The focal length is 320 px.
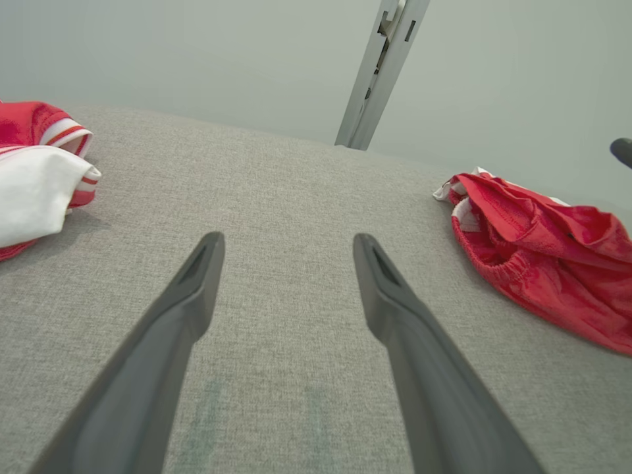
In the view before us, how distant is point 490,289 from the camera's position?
0.254 m

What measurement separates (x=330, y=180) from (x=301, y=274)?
13.3 cm

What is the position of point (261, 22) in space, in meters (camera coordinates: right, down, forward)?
(-0.092, -0.371, 0.530)

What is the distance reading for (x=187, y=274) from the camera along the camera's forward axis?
0.269 feet

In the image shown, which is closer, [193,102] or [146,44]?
[146,44]

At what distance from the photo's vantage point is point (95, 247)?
0.594 feet

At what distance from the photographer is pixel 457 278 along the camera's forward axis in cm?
25.4

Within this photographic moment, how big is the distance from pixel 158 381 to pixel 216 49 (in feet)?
2.047

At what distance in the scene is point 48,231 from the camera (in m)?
0.160

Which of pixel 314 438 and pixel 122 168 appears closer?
pixel 314 438

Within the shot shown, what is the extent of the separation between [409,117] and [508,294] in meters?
0.533

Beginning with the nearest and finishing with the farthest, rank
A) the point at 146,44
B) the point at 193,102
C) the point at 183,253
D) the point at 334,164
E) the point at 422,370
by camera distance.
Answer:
the point at 422,370, the point at 183,253, the point at 334,164, the point at 146,44, the point at 193,102

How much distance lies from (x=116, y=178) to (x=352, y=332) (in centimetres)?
20.6

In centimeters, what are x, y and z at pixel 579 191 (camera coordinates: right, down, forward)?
(67.2, -11.8, 87.4)

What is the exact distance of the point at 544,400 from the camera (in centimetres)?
19.9

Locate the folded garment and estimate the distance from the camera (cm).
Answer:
(568, 263), 23.9 cm

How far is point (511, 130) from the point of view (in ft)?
2.419

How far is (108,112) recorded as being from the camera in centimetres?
31.9
